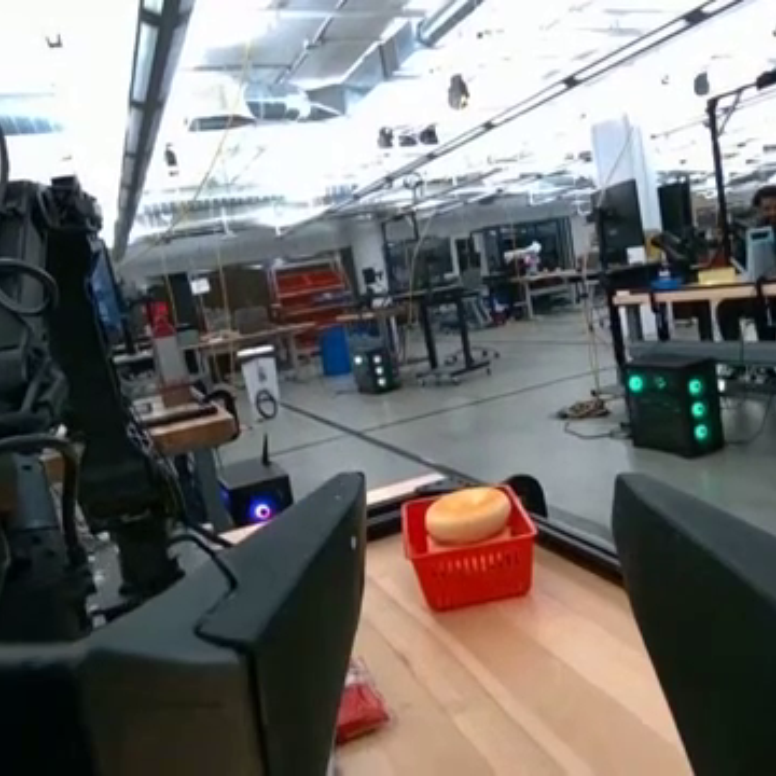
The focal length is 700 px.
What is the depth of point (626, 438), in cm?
378.0
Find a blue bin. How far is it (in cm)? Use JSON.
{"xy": [337, 365], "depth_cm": 581.4}
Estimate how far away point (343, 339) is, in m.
5.747
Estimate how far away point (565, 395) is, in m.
4.933
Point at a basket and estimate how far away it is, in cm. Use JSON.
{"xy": [470, 574], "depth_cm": 58.8}
